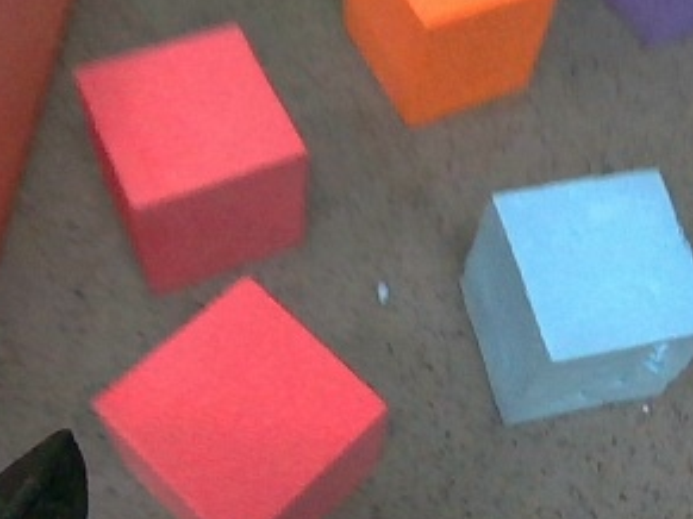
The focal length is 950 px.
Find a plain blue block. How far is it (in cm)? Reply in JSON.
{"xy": [591, 310], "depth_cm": 29.1}
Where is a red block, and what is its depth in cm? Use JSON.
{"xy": [201, 148], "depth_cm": 30.4}
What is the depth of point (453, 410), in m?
0.334
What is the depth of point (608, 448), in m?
0.333
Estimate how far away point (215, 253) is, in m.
0.334
